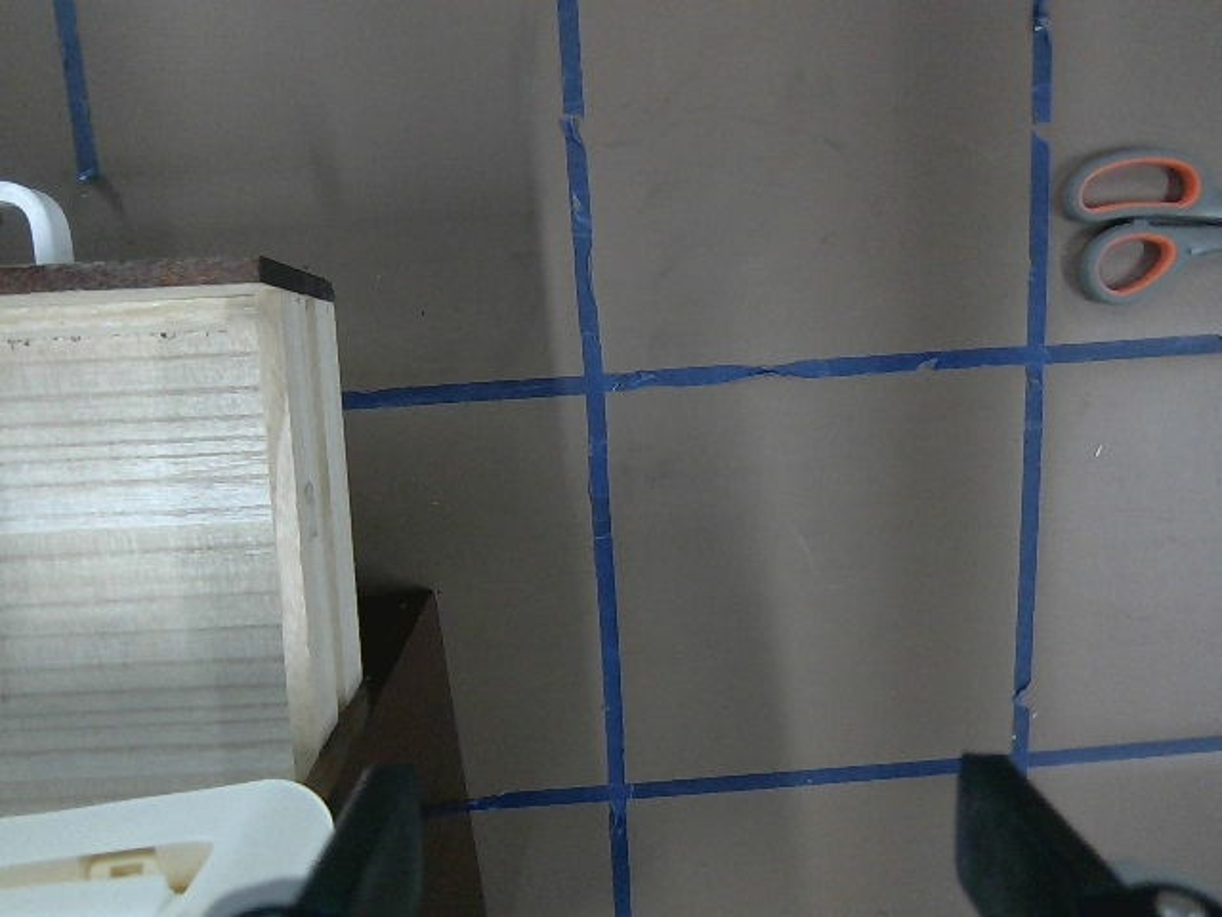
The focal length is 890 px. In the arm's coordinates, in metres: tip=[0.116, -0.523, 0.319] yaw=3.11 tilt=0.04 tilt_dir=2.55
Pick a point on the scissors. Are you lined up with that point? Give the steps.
Scissors: at (1165, 230)
Where the gripper would land: (617, 486)
Gap right in the picture ~ 0.288 m
Gap up in the picture ~ 0.128 m
Picture right, in the arm's axes = (cos(yaw), sin(yaw)) = (cos(3.11), sin(3.11)) = (-1.000, 0.032)
Picture up, in the arm's axes = (-sin(yaw), cos(yaw)) = (-0.032, -1.000)
Move = gap right * picture right + gap up * picture up = 0.288 * (-1.000, 0.032) + 0.128 * (-0.032, -1.000) = (-0.292, -0.119) m
Target = tip + move = (0.116, -0.523) + (-0.292, -0.119) = (-0.176, -0.642) m
Length of the move = sqrt((-0.292)**2 + (-0.119)**2) = 0.315 m
Lined up (within 0.02 m)? 0.315 >= 0.02, so no
